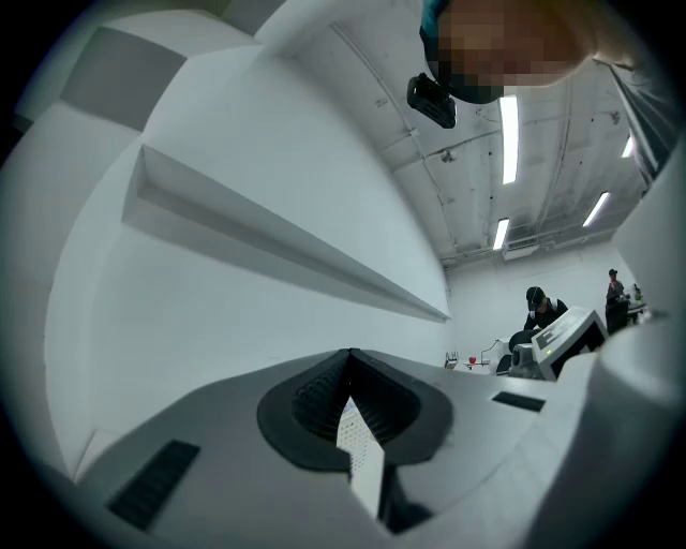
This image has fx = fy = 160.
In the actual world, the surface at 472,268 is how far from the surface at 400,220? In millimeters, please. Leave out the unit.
3831
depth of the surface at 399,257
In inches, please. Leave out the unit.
48.6
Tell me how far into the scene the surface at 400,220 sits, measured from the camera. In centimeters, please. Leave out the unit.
151.4
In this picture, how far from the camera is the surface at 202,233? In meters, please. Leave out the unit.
0.396
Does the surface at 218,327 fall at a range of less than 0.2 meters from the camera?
No
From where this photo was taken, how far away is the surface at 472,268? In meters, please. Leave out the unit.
3.844
